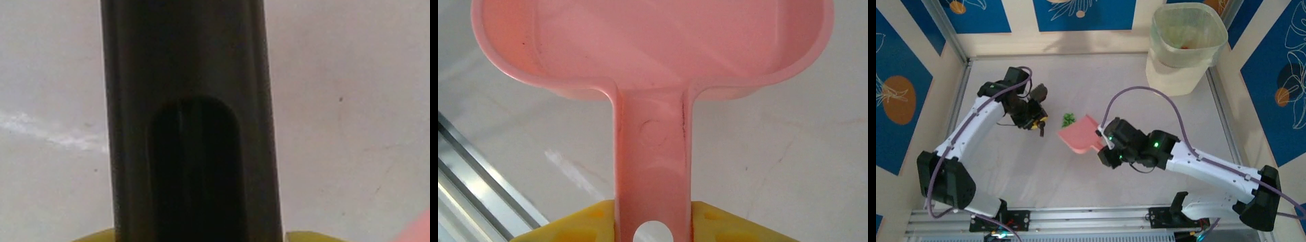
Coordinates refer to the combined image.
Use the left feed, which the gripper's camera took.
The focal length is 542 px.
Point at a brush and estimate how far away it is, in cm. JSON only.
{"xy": [176, 3], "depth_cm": 7.3}
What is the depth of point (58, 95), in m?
0.247
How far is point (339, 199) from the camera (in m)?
0.365
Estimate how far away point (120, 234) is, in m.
0.074
